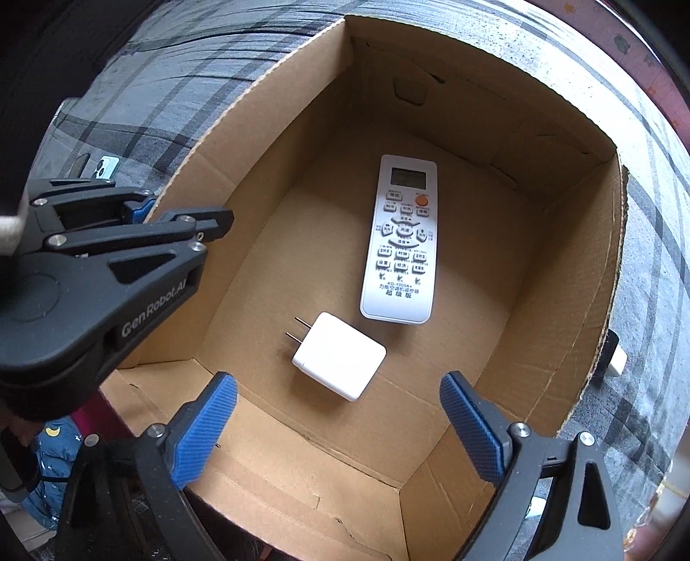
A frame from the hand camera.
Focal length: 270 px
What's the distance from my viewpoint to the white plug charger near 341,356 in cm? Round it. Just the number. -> 17
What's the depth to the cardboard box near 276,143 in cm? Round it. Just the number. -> 16
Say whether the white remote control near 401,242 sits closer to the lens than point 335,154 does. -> yes
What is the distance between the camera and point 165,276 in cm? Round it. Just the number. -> 7
